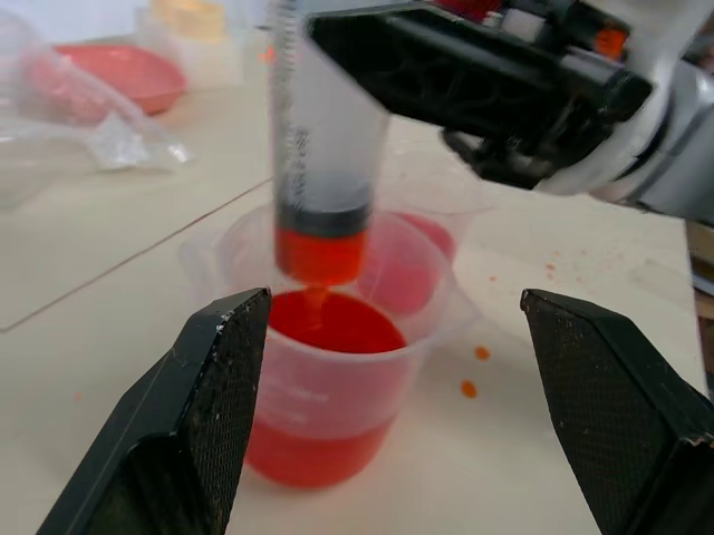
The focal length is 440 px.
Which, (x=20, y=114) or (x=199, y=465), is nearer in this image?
(x=199, y=465)

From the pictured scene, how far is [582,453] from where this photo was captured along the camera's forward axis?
0.075 m

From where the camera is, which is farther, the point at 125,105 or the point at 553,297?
the point at 125,105

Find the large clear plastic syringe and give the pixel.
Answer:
(325,134)

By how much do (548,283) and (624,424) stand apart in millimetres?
319

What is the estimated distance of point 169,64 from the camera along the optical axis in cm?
47.3

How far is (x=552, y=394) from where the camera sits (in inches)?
3.39

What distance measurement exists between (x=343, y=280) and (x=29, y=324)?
19.1cm

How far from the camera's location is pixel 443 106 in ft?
0.374

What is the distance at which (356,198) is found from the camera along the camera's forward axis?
0.460 ft

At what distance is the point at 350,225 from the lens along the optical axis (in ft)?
0.484

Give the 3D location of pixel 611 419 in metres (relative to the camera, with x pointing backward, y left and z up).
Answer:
(-0.068, -0.040, -0.024)

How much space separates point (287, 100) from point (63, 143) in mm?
304

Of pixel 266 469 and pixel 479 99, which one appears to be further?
pixel 266 469

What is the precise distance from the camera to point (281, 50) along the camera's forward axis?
0.348 ft

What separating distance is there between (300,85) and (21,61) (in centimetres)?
37.5

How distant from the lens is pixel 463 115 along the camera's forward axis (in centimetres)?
11.7

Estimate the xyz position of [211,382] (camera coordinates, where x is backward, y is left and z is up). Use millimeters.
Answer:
(-65, 21, -17)
